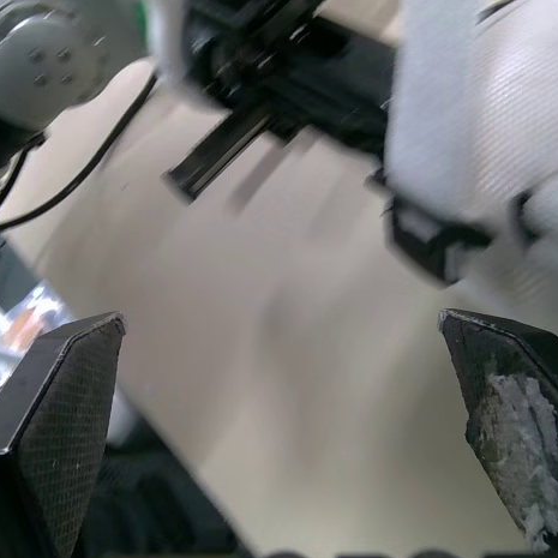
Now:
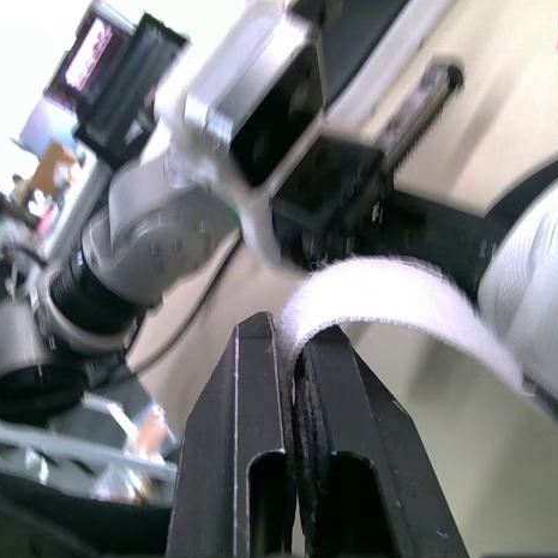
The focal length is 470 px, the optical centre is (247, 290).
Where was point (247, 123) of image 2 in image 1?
out of view
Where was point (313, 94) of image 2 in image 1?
out of view
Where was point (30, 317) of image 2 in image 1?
out of view
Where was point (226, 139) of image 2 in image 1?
out of view
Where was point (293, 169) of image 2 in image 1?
out of view
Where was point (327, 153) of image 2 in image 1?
out of view
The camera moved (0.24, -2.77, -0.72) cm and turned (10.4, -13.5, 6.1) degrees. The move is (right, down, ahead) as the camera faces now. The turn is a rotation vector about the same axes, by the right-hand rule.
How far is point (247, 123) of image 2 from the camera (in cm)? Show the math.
In image 1: out of view, so can't triangulate
Depth by eye ≈ 11.9 cm
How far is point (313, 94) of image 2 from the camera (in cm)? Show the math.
In image 1: out of view, so can't triangulate
Depth by eye ≈ 13.3 cm
